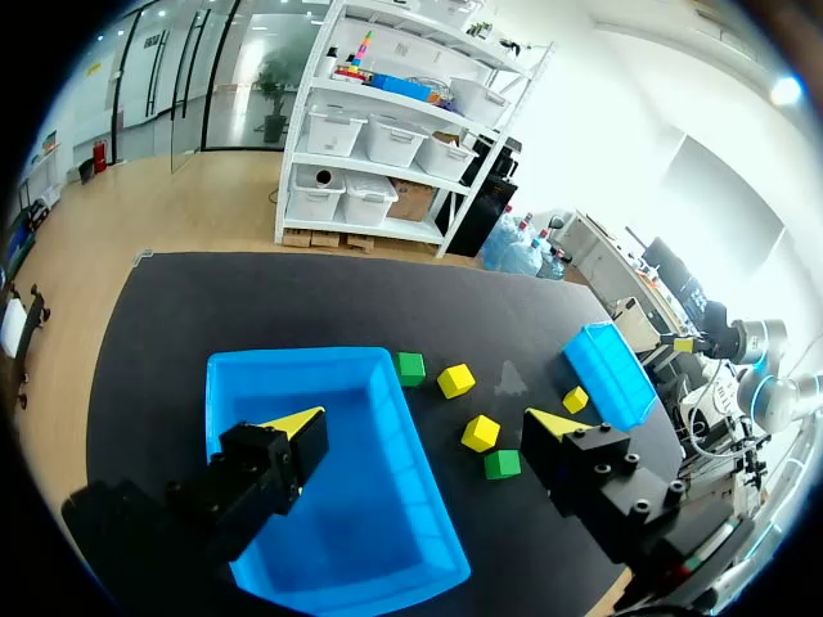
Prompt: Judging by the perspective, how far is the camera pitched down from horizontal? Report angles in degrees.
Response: 42°

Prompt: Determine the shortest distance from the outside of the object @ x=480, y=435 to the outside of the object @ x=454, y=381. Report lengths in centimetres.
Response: 4cm

